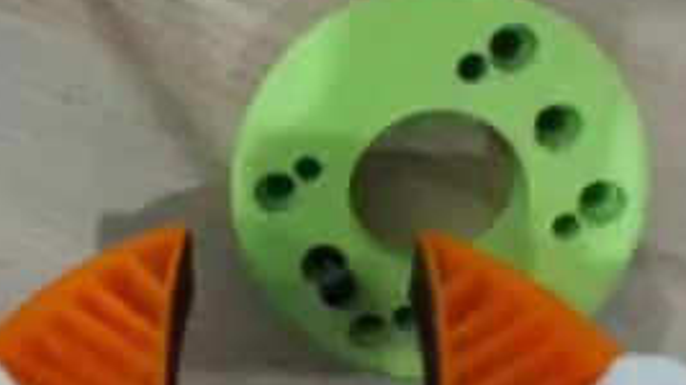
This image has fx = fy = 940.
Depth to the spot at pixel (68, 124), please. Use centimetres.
The depth of the spot at pixel (68, 124) is 22cm.
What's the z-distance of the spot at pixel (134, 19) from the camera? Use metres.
The spot at pixel (134, 19) sits 0.21m from the camera.
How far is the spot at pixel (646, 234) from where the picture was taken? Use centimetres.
In camera coordinates, the spot at pixel (646, 234) has a depth of 22cm.
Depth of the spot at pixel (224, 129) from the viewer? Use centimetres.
The distance between the lens and the spot at pixel (224, 129) is 22cm.
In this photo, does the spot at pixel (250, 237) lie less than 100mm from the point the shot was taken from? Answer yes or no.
No
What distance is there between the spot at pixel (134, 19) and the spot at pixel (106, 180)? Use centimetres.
The Euclidean distance from the spot at pixel (134, 19) to the spot at pixel (106, 180) measures 4cm.
